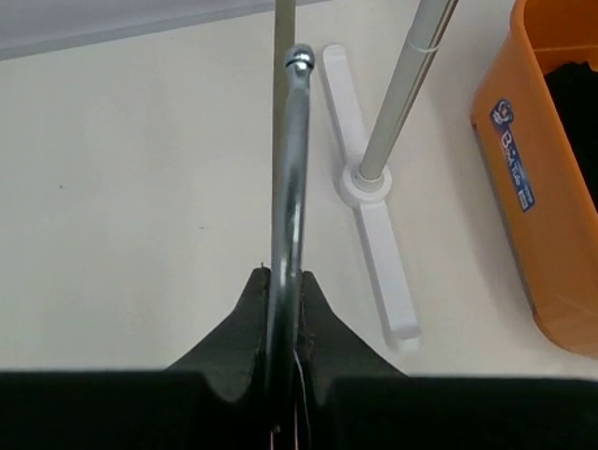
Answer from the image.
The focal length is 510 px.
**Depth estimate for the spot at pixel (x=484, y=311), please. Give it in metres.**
The depth is 0.542m.

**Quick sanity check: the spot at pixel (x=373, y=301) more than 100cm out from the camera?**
No

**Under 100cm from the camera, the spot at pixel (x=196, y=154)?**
Yes

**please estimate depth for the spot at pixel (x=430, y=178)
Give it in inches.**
It's 23.3in away.

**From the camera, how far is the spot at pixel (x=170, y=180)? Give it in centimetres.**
Around 56.2cm.

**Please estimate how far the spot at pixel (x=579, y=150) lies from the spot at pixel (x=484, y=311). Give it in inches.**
Around 7.4in.

